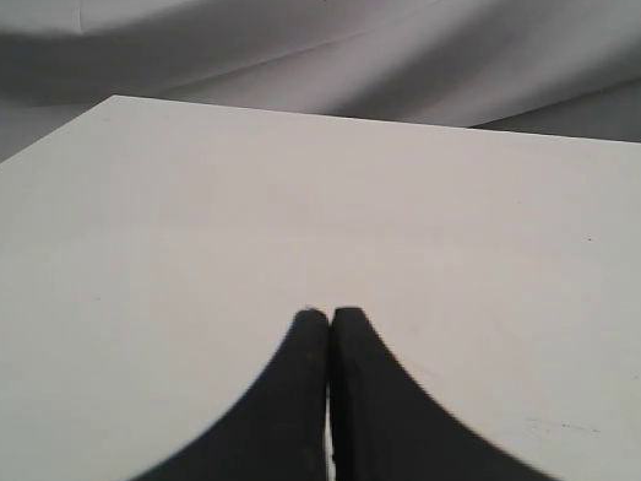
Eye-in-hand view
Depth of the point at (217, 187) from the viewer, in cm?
58.0 cm
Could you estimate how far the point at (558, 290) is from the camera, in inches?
17.4 in
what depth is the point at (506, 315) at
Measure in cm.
41.9 cm
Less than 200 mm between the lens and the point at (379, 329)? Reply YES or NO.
NO
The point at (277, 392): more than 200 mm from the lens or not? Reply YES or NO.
NO
